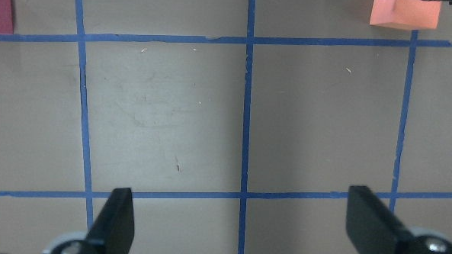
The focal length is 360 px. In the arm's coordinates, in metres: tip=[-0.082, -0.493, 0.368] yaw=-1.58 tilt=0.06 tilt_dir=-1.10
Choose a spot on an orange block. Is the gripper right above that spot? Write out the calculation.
Orange block: at (396, 12)
Spot straight below the gripper: (215, 88)
Gap right in the image ~ 0.228 m
Gap up in the image ~ 0.098 m
Image right, in the arm's axes = (cos(yaw), sin(yaw)) = (cos(-1.58), sin(-1.58)) = (-0.009, -1.000)
Image up, in the arm's axes = (-sin(yaw), cos(yaw)) = (1.000, -0.009)
Move = gap right * image right + gap up * image up = 0.228 * (-0.009, -1.000) + 0.098 * (1.000, -0.009) = (0.096, -0.229) m
New position = tip + move = (-0.082, -0.493) + (0.096, -0.229) = (0.014, -0.722) m
Length of the move = sqrt(0.096**2 + (-0.229)**2) = 0.248 m
Lined up (within 0.02 m)? 0.248 >= 0.02, so no
